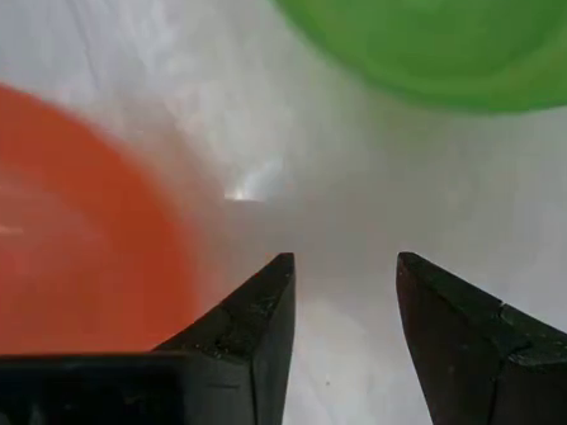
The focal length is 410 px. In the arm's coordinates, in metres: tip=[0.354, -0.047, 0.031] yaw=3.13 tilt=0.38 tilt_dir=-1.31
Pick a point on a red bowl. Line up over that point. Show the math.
Red bowl: pixel (14, 209)
Spot straight below the gripper: (348, 259)
Gap right in the picture: about -0.115 m
Gap up in the picture: about 0.017 m
Picture right, in the arm's axes = (cos(yaw), sin(yaw)) = (cos(3.13), sin(3.13)) = (-1.000, 0.012)
Picture up, in the arm's axes = (-sin(yaw), cos(yaw)) = (-0.012, -1.000)
Move = gap right * picture right + gap up * picture up = -0.115 * (-1.000, 0.012) + 0.017 * (-0.012, -1.000) = (0.115, -0.018) m
New position = tip + move = (0.354, -0.047) + (0.115, -0.018) = (0.469, -0.065) m
Distance to move = sqrt(0.115^2 + (-0.018)^2) = 0.116 m
Lined up before moving (within 0.02 m)? 0.116 >= 0.02, so no
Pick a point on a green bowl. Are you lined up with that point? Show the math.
Green bowl: pixel (482, 32)
Spot straight below the gripper: (348, 259)
Gap right in the picture: about 0.042 m
Gap up in the picture: about 0.071 m
Picture right, in the arm's axes = (cos(yaw), sin(yaw)) = (cos(3.13), sin(3.13)) = (-1.000, 0.012)
Picture up, in the arm's axes = (-sin(yaw), cos(yaw)) = (-0.012, -1.000)
Move = gap right * picture right + gap up * picture up = 0.042 * (-1.000, 0.012) + 0.071 * (-0.012, -1.000) = (-0.043, -0.070) m
New position = tip + move = (0.354, -0.047) + (-0.043, -0.070) = (0.311, -0.117) m
Distance to move = sqrt((-0.043)^2 + (-0.070)^2) = 0.082 m
Lined up (within 0.02 m)? 0.082 >= 0.02, so no
